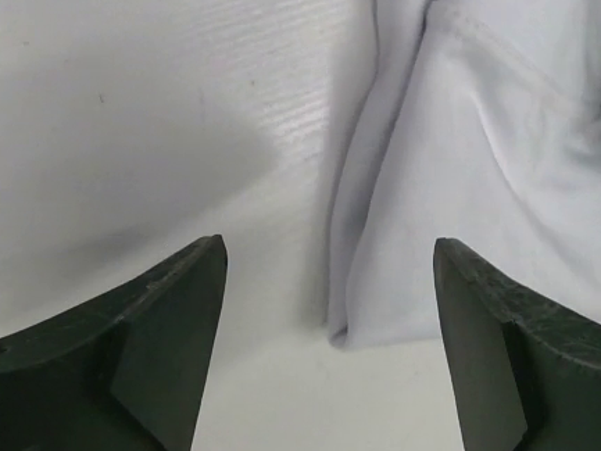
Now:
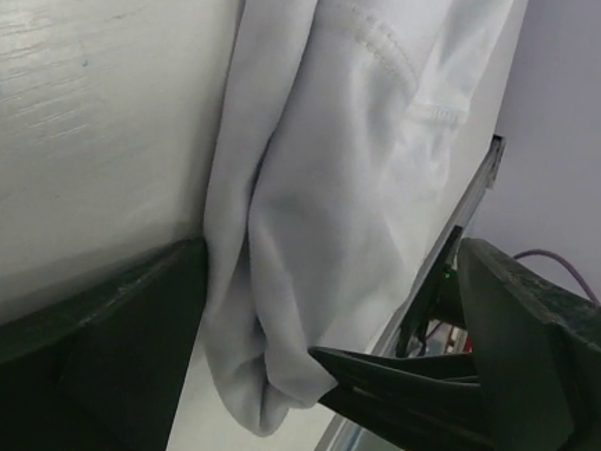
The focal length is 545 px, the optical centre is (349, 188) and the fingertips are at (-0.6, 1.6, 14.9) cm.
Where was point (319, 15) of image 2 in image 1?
[426, 19]
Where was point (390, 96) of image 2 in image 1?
[499, 82]
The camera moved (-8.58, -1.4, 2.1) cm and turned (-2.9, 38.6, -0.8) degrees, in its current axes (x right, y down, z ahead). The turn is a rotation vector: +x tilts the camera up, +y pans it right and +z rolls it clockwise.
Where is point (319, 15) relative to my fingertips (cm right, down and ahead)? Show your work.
Match in image 1: (426, 19)
Lens distortion: small
Corrected for the turn = (426, 19) rotated by (2.9, -38.6, 0.8) degrees = (28, -42)
Disparity in x = 28 - 319 = -291 px
Pixels from centre = 28 - 349 = -321 px
Depth = (focal length × move right - pixels from centre × move ahead) / disparity = (545 × (-8.58) - (-321) × 2.1) / (-291) = (-4676.1 - (-674.1)) / (-291) = -4002 / (-291) = 13.8 cm
Right of the camera = (x - centre x) × depth / focal length = (319 - 349) × 13.8 / 545 = -0.8 cm
Down from the camera = (y - centre y) × depth / focal length = (15 - 188) × 13.8 / 545 = -4.4 cm
Offset = (right, down, depth) - fingertips = (-0.8, -4.4, 13.8) - (-0.6, 1.6, 14.9) = (-0.2, -6.0, -1.1) cm
If I closed now, would that point be between the fingertips? no
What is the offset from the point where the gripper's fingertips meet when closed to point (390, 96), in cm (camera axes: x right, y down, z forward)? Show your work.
Match in image 1: (499, 82)
Lens distortion: small
Corrected for the turn = (499, 82) rotated by (2.9, -38.6, 0.8) degrees = (117, 46)
Disparity in x = 117 - 390 = -273 px
Pixels from centre = 117 - 349 = -232 px
Depth = (focal length × move right - pixels from centre × move ahead) / disparity = (545 × (-8.58) - (-232) × 2.1) / (-273) = (-4676.1 - (-487.2)) / (-273) = -4188.9 / (-273) = 15.3 cm
Right of the camera = (x - centre x) × depth / focal length = (390 - 349) × 15.3 / 545 = 1.2 cm
Down from the camera = (y - centre y) × depth / focal length = (96 - 188) × 15.3 / 545 = -2.6 cm
Offset = (right, down, depth) - fingertips = (1.2, -2.6, 15.3) - (-0.6, 1.6, 14.9) = (1.8, -4.2, 0.4) cm
If I closed now, would that point be between the fingertips? no
